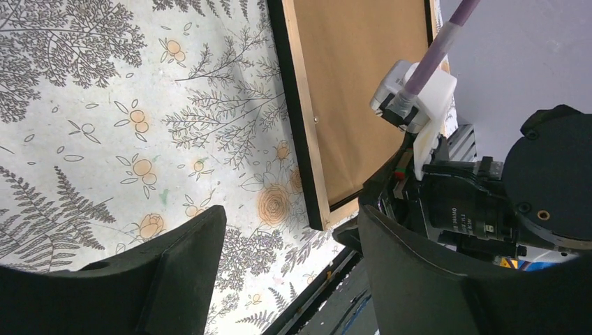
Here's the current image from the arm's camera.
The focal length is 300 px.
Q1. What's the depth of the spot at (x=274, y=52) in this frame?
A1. It's roughly 29.5 centimeters from the lens.

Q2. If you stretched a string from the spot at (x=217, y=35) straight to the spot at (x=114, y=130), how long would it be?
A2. The distance is about 11.4 centimeters.

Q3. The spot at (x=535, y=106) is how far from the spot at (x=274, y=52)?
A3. I get 57.2 centimeters.

